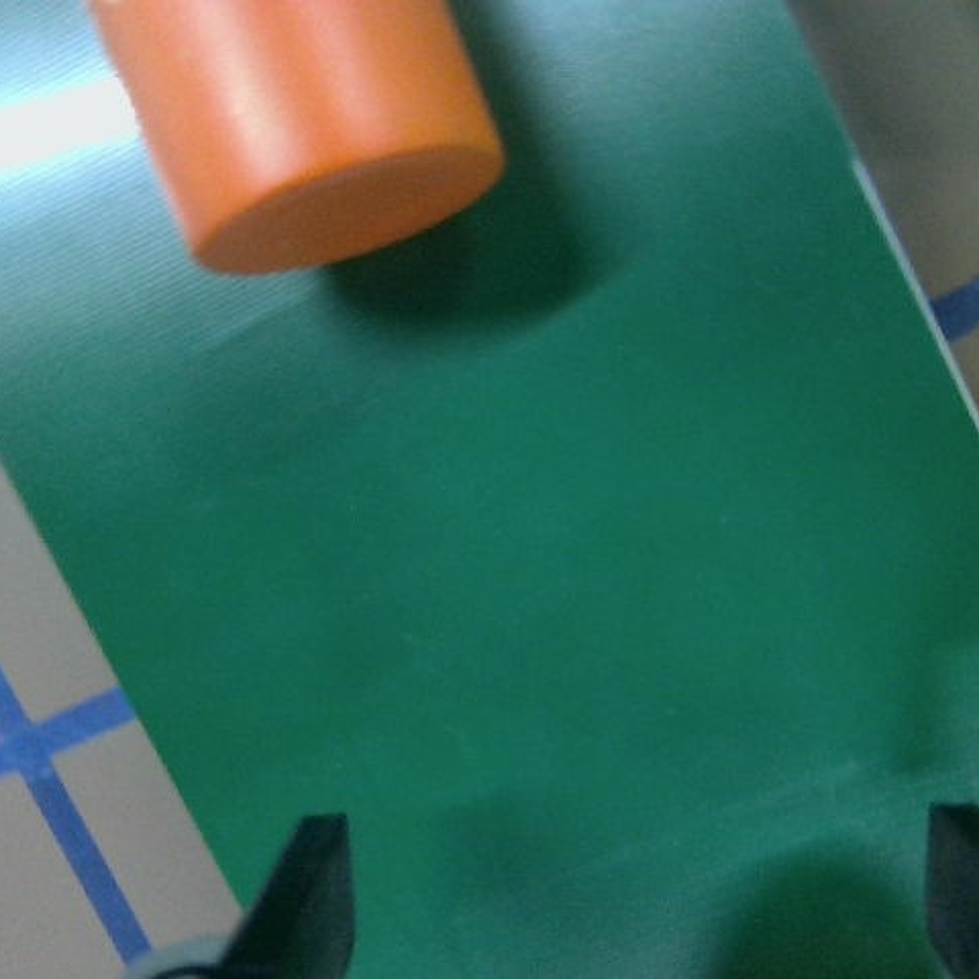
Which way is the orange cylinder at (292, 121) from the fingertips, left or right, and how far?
left 1.7 inches
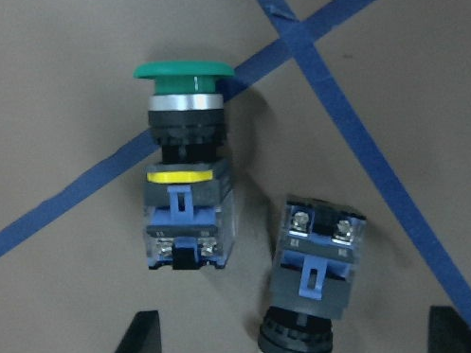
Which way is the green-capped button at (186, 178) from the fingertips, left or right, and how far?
left 1.5 inches
